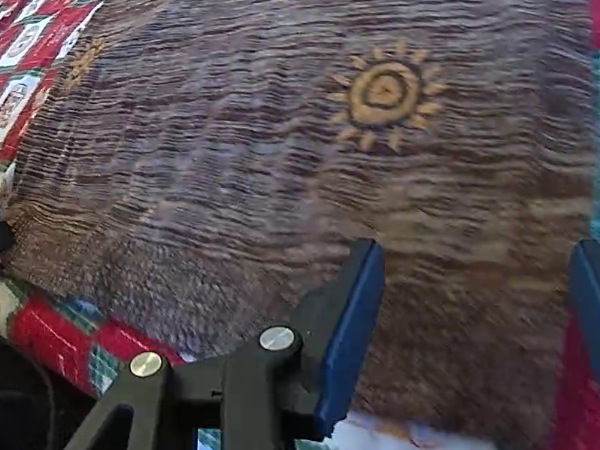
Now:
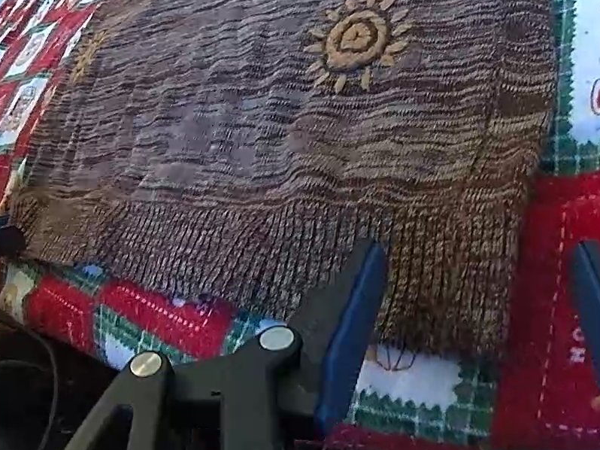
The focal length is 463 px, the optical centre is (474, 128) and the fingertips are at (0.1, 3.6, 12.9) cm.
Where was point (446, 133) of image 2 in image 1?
[483, 209]
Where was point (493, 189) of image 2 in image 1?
[537, 279]
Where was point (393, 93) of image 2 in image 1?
[425, 159]
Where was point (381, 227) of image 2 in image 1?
[419, 308]
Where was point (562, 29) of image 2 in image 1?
out of view
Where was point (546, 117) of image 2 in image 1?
[587, 203]
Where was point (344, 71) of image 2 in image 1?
[371, 128]
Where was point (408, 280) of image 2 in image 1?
[448, 365]
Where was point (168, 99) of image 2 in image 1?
[172, 128]
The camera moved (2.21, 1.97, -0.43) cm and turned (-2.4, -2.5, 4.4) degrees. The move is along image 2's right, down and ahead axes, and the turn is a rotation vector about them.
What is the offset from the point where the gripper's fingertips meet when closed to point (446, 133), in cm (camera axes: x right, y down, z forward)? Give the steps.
Match in image 1: (483, 209)
Lens distortion: small
Without the rotation = (483, 209) rotated by (2.4, 2.5, -4.4) degrees = (509, 188)
Disparity in x = 509 - 446 = 63 px
Pixels from centre = 509 - 474 = 35 px
Depth = (focal length * move right - pixels from centre * move ahead) / disparity = (463 * 2.21 - 35 * (-0.43)) / 63 = (1023.23 - (-15.05)) / 63 = 1038.28 / 63 = 16.5 cm
Right of the camera = (x - centre x) * depth / focal length = (446 - 474) * 16.5 / 463 = -1.0 cm
Down from the camera = (y - centre y) * depth / focal length = (133 - 128) * 16.5 / 463 = 0.2 cm
Offset = (right, down, depth) - fingertips = (-1.0, 0.2, 16.5) - (0.1, 3.6, 12.9) = (-1.1, -3.4, 3.6) cm
Between the fingers? no
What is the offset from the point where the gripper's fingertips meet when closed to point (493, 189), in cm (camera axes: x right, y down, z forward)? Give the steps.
Match in image 1: (537, 279)
Lens distortion: small
Without the rotation = (537, 279) rotated by (2.4, 2.5, -4.4) degrees = (567, 253)
Disparity in x = 567 - 493 = 74 px
Pixels from centre = 567 - 474 = 93 px
Depth = (focal length * move right - pixels from centre * move ahead) / disparity = (463 * 2.21 - 93 * (-0.43)) / 74 = (1023.23 - (-39.99)) / 74 = 1063.22 / 74 = 14.4 cm
Right of the camera = (x - centre x) * depth / focal length = (493 - 474) * 14.4 / 463 = 0.6 cm
Down from the camera = (y - centre y) * depth / focal length = (189 - 128) * 14.4 / 463 = 1.9 cm
Offset = (right, down, depth) - fingertips = (0.6, 1.9, 14.4) - (0.1, 3.6, 12.9) = (0.5, -1.7, 1.5) cm
Between the fingers? no
